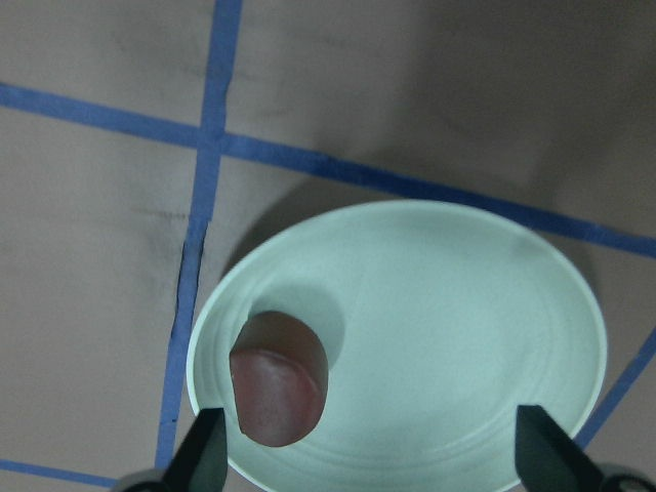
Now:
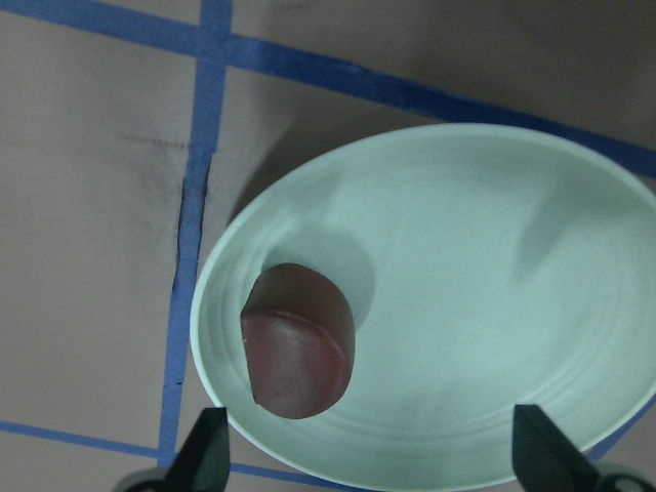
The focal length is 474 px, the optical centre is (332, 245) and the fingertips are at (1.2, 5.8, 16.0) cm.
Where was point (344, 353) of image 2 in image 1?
[317, 386]
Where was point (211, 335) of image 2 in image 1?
[204, 374]
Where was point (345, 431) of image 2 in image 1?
[323, 462]
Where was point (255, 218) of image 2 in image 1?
[243, 274]
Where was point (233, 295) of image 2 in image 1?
[223, 339]
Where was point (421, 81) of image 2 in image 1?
[375, 165]
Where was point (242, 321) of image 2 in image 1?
[230, 360]
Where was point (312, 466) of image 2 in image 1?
out of view
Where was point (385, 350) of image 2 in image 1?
[357, 385]
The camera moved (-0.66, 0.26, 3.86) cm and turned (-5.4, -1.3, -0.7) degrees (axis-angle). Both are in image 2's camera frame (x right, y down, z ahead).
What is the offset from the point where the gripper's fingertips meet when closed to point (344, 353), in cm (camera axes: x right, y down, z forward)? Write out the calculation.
Same point in image 1: (317, 386)
Lens distortion: small
Corrected for the turn = (317, 386) rotated by (5.4, 1.3, 0.7) degrees = (327, 338)
Disparity in x = 327 - 344 = -17 px
Pixels from centre = 327 - 332 = -5 px
Depth = (focal length * move right - pixels from centre * move ahead) / disparity = (474 * (-0.66) - (-5) * 3.86) / (-17) = (-312.84 - (-19.3)) / (-17) = -293.54 / (-17) = 17.3 cm
Right of the camera = (x - centre x) * depth / focal length = (344 - 332) * 17.3 / 474 = 0.4 cm
Down from the camera = (y - centre y) * depth / focal length = (353 - 245) * 17.3 / 474 = 3.9 cm
From the fingertips = (right, down, depth) - fingertips = (0.4, 3.9, 17.3) - (1.2, 5.8, 16.0) = (-0.8, -1.9, 1.3) cm
Between the fingers? maybe
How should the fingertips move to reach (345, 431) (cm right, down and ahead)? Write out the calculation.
Same point in image 1: (323, 462)
Lens distortion: small
Corrected for the turn = (323, 462) rotated by (5.4, 1.3, 0.7) degrees = (332, 410)
Disparity in y = 410 - 431 = -21 px
Pixels from centre = 410 - 245 = 165 px
Depth = (focal length * move down - pixels from centre * move ahead) / disparity = (474 * 0.26 - 165 * 3.86) / (-21) = (123.24 - 636.9) / (-21) = -513.66 / (-21) = 24.5 cm
Right of the camera = (x - centre x) * depth / focal length = (345 - 332) * 24.5 / 474 = 0.7 cm
Down from the camera = (y - centre y) * depth / focal length = (431 - 245) * 24.5 / 474 = 9.6 cm
From the fingertips = (right, down, depth) - fingertips = (0.7, 9.6, 24.5) - (1.2, 5.8, 16.0) = (-0.5, 3.8, 8.5) cm
Between the fingers? no
